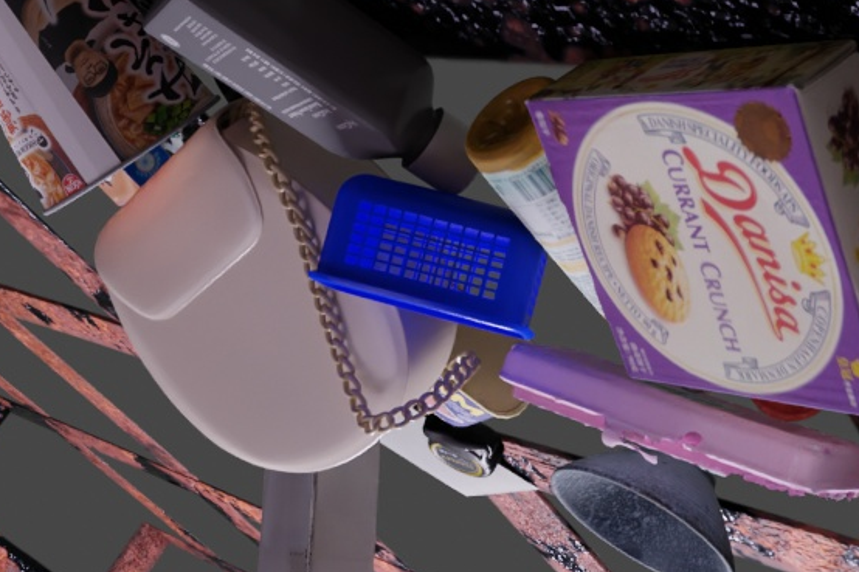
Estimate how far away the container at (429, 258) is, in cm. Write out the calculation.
Edge pixels: (327, 224), (542, 283)
Actual size ≈ 11.3 cm
Apparent size = √((542 - 327)² + (283 - 224)²) = 223 px
Focal length ≈ 1420 px
Distance = focal length · actual size / apparent size = 1420 · 11.3 / 223 = 72.0 cm
